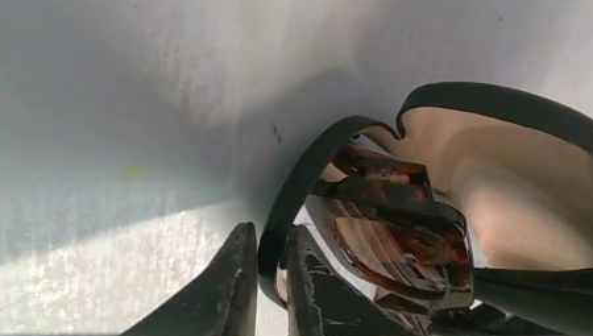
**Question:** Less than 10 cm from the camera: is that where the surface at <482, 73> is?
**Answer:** No.

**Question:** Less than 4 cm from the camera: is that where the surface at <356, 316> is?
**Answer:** No.

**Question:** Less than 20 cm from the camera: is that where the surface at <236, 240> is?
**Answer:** Yes.

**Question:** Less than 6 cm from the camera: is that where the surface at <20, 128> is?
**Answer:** No.

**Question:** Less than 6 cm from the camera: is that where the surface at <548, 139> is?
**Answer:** No.

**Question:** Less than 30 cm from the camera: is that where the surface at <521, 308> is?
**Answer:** Yes.

